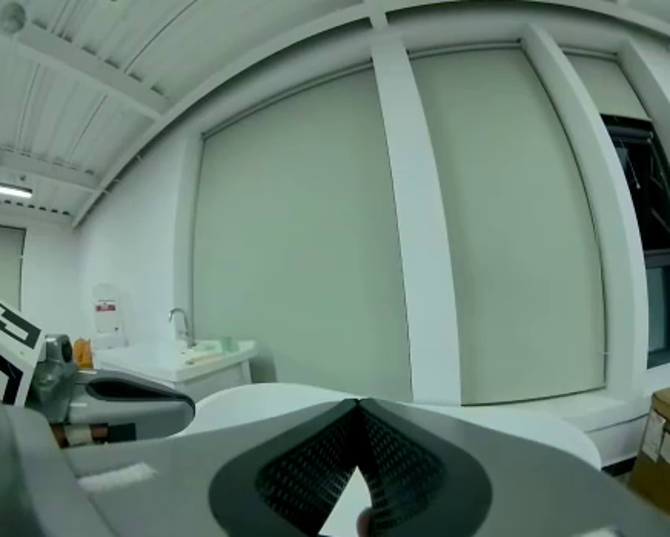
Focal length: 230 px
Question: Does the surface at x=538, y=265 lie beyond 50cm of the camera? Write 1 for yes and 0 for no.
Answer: 1

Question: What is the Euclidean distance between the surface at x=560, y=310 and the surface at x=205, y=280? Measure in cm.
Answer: 208.7

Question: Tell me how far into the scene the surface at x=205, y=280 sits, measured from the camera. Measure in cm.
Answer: 156.7

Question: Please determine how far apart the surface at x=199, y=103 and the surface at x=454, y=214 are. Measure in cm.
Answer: 214.7

